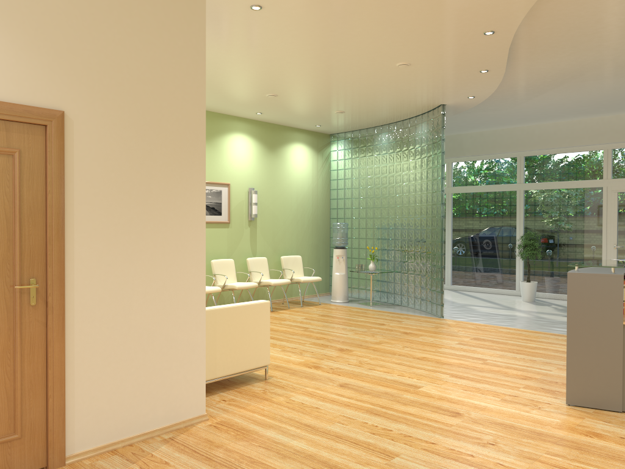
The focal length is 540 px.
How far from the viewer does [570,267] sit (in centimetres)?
1063

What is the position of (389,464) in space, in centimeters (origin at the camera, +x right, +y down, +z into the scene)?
(46, 139, 328)

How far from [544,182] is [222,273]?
6.69 m

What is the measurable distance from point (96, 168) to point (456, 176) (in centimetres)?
1004

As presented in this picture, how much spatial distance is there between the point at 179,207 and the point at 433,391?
2702mm

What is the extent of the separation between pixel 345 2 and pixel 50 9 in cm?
241

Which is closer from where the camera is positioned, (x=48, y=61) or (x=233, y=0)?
(x=48, y=61)

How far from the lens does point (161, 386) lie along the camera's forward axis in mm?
3744

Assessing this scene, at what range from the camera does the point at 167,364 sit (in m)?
3.78

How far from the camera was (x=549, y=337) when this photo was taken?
7074 millimetres

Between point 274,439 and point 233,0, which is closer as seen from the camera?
point 274,439

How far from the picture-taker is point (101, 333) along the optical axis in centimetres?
342

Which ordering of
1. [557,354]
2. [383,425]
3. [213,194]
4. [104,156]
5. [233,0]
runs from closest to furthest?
[104,156] < [383,425] < [233,0] < [557,354] < [213,194]

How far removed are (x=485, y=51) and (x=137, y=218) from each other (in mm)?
4267

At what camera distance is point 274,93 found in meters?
7.78

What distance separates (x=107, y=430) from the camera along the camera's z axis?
11.3 ft

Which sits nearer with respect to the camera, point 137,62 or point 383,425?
point 137,62

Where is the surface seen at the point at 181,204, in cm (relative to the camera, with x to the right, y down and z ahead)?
(-93, -21, 384)

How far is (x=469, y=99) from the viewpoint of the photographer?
8.15 meters

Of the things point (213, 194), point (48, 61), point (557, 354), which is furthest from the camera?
point (213, 194)

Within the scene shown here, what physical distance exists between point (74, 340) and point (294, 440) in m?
1.56

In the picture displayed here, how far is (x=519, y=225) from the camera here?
1128 cm

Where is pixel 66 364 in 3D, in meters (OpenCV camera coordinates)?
(-1.48, 0.78, 3.26)
